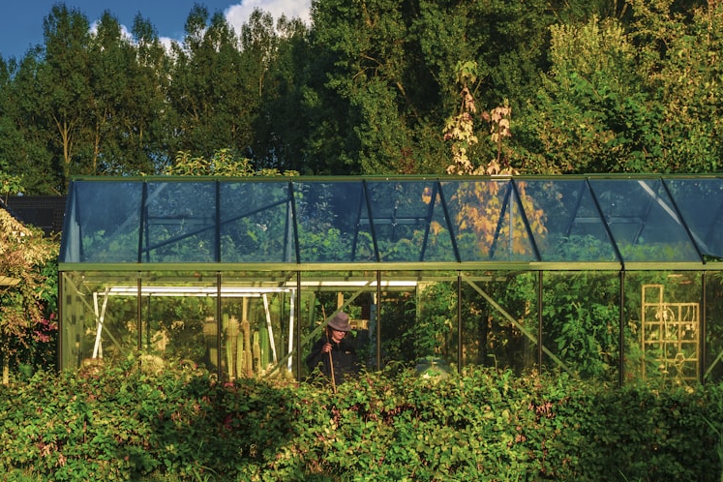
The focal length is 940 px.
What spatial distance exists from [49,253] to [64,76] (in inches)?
1419

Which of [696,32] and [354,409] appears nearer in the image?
[354,409]

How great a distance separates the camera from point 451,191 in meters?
12.6

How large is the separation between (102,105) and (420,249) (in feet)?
128

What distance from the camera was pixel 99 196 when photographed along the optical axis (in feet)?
39.6

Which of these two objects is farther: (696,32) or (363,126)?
(363,126)

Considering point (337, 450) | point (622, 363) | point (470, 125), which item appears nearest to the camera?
point (337, 450)

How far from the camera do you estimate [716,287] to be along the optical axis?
11227 mm

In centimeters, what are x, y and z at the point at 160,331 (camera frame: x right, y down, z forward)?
(-242, 109, 1124)

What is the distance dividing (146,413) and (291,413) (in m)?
1.33

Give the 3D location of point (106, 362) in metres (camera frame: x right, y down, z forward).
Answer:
(-2.69, 1.28, 9.87)

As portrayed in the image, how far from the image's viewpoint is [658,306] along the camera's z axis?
1116cm

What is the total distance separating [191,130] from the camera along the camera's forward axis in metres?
48.7

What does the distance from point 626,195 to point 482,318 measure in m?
2.72

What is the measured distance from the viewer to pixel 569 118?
54.3 feet

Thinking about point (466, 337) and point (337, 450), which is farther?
point (466, 337)

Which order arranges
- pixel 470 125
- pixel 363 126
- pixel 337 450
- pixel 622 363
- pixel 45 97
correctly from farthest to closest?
pixel 45 97 → pixel 363 126 → pixel 470 125 → pixel 622 363 → pixel 337 450

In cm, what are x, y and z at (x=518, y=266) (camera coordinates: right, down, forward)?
(180, 30, 1088)

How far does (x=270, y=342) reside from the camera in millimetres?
11068

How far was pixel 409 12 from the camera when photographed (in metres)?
32.6

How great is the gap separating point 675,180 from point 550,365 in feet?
11.8

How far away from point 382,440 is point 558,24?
23.1 meters

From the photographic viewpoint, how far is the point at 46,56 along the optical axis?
154 ft
